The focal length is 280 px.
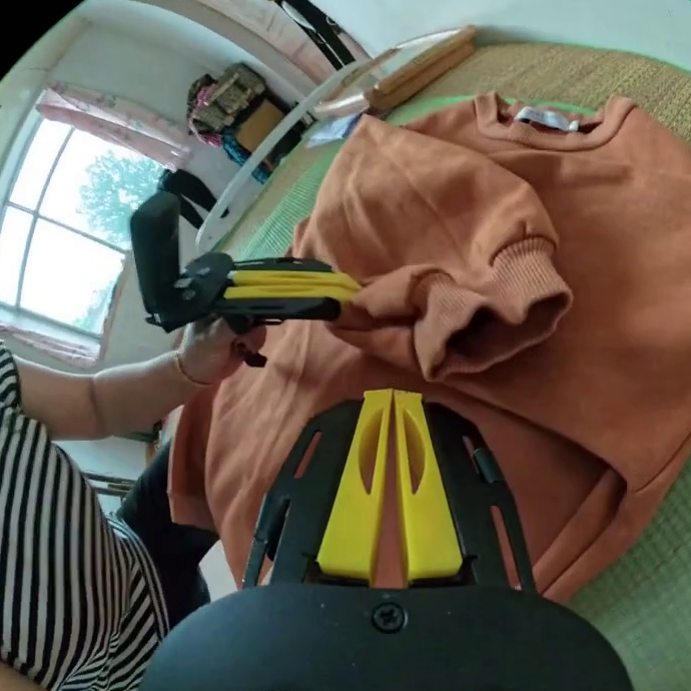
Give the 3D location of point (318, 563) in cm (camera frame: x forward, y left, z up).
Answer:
(5.3, 0.8, -5.0)

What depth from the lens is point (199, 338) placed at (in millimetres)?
257

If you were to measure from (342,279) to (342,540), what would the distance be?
19.2 centimetres

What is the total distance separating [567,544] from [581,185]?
0.910 ft

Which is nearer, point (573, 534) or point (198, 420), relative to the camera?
point (573, 534)

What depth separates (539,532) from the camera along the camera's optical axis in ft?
0.381

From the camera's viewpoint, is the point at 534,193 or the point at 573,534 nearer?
the point at 573,534

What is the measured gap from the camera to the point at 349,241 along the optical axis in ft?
0.996

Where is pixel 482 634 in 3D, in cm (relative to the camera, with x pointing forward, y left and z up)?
(2.8, -2.3, -5.0)

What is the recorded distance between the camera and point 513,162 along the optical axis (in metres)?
0.210

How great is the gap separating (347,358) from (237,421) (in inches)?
9.24

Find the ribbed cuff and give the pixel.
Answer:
(497, 299)

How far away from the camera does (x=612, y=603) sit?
0.063m

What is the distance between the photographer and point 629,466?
8.7 centimetres

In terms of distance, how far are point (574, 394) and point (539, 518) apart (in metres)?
0.080

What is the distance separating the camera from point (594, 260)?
152 millimetres

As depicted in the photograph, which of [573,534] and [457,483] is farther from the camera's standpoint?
[573,534]

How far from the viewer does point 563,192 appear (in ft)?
0.606
